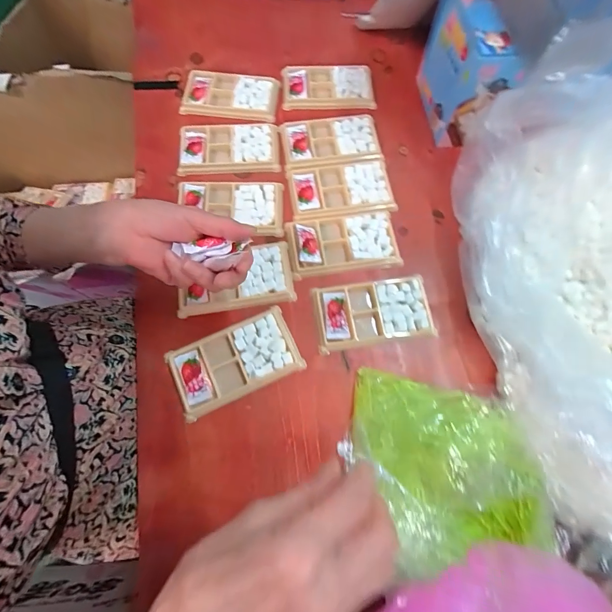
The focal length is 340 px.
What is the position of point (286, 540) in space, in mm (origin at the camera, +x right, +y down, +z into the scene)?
(-9, 109, 160)

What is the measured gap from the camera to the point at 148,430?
1.197 feet

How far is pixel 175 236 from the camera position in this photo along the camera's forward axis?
29.8 cm

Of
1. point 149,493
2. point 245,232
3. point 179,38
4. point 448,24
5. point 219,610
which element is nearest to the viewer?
point 219,610

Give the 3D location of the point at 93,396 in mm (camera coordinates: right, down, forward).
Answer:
(-216, 92, 350)

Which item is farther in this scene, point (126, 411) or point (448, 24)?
point (448, 24)

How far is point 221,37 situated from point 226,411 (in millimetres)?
646

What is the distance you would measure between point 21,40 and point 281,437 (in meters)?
1.786

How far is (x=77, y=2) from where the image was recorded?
1.194m

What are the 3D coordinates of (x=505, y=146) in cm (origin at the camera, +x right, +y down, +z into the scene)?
(24.0, -19.2, 41.4)

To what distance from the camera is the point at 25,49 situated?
1304mm

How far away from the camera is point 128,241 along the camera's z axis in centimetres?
28.8

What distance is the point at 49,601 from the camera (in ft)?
2.288

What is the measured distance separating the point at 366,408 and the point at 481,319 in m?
0.173

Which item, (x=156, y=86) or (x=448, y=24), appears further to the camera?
(x=156, y=86)

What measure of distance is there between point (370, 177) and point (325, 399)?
0.298 meters

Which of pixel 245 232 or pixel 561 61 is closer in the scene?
pixel 245 232

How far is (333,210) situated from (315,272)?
0.090 meters

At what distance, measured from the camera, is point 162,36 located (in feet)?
2.201

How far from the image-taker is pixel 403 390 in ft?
1.184

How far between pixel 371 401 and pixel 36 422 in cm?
30.2

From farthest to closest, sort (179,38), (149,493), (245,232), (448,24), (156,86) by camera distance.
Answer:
(179,38) → (156,86) → (448,24) → (149,493) → (245,232)

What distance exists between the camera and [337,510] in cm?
17.2
